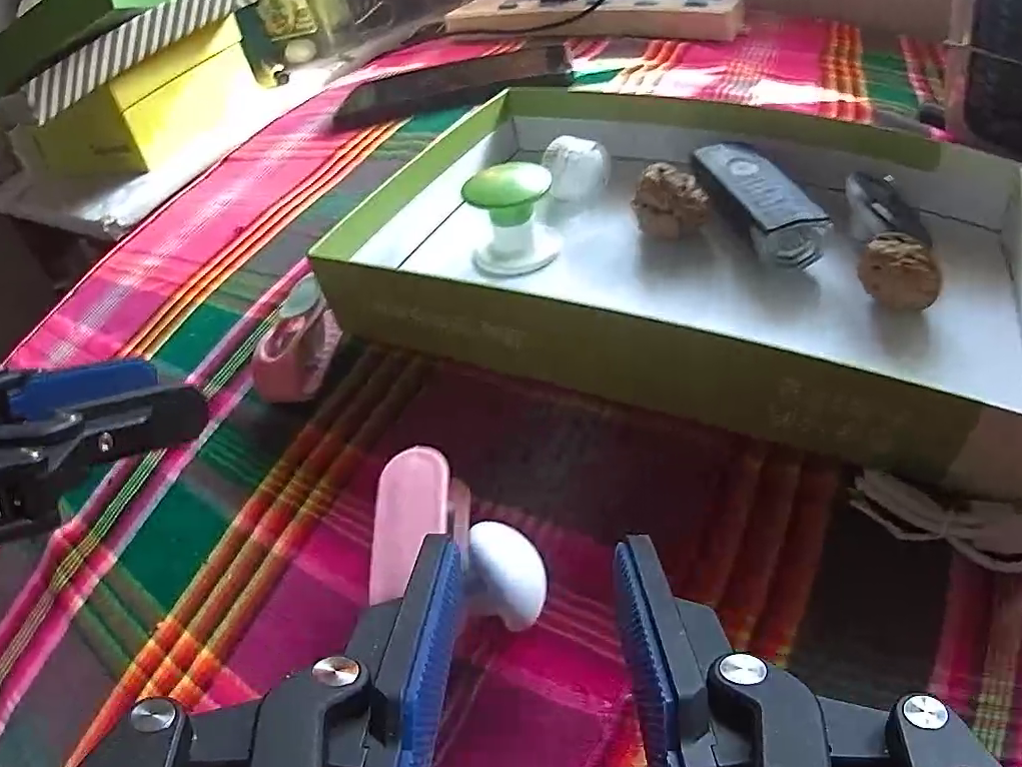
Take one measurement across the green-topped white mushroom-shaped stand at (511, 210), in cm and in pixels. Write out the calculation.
Actual size ≈ 4.2 cm
Edges: (502, 163), (523, 274)
Size in the image = √((523 - 502)² + (274 - 163)²) = 113 px
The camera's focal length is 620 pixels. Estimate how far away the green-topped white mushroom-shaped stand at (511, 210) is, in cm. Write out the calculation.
Depth = focal length × actual size / size in the image = 620 × 4.2 / 113 = 23.0 cm
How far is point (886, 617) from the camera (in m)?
0.124
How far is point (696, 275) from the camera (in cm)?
21.1
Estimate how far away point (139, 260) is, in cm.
31.5
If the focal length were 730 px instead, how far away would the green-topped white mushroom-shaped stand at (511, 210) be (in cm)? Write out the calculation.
Depth = focal length × actual size / size in the image = 730 × 4.2 / 113 = 27.1 cm
